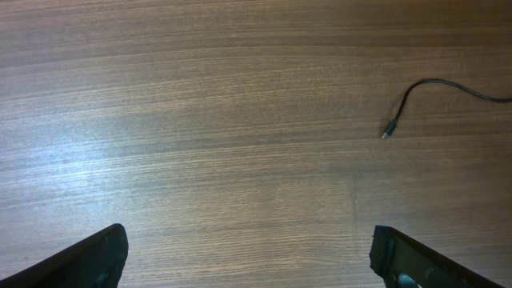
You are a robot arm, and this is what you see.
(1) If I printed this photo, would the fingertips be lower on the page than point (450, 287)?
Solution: No.
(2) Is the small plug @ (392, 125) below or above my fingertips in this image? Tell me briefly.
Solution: The small plug @ (392, 125) appears above the fingertips in the image.
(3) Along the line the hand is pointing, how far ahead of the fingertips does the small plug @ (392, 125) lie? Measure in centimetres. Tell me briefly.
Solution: Roughly 23.1 cm ahead of the tips.
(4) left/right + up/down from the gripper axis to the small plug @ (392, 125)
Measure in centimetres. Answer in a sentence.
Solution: Move 17.1 cm right and 4.2 cm down.
